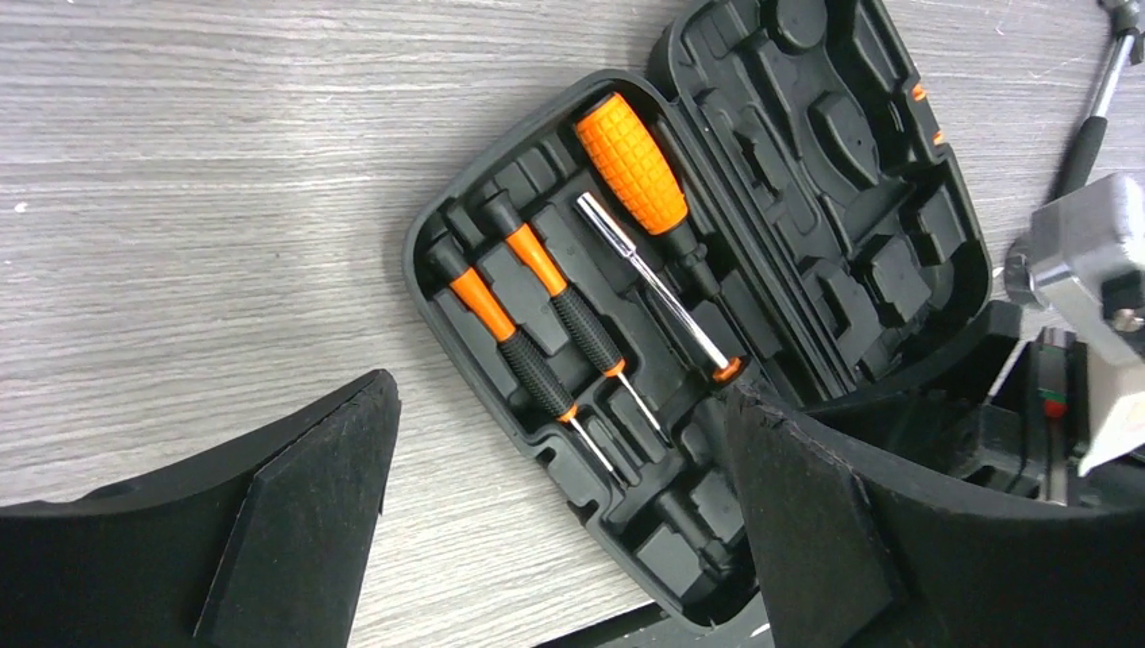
Query: If the tool case at pixel 777,100 were shoved to the right across the picture, would it head toward the edge or the middle?
A: the edge
B: the middle
Result: A: the edge
Query: Is the right half of the image free of the part of the tool case at pixel 777,100?
A: yes
B: no
Result: B: no
